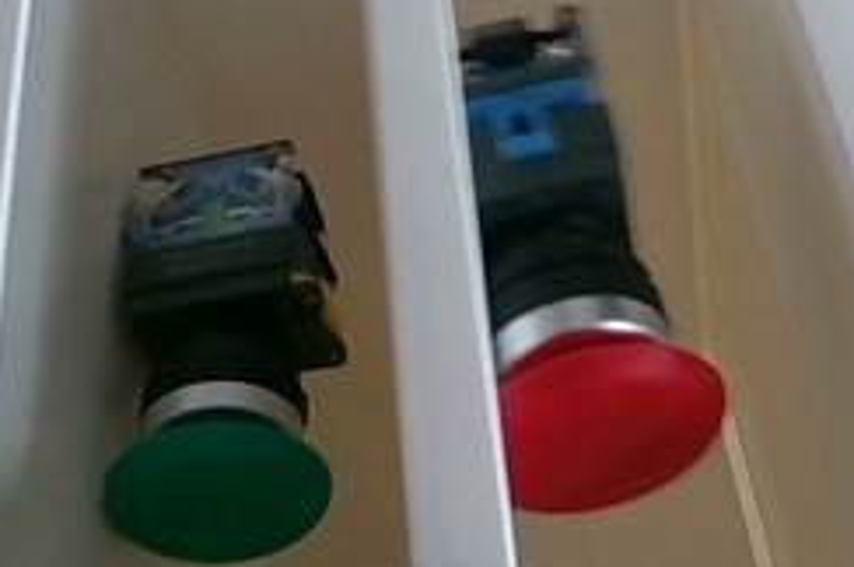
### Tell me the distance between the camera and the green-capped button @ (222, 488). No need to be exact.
approx. 0.24 m

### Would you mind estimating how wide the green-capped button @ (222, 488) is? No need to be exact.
approx. 0.04 m

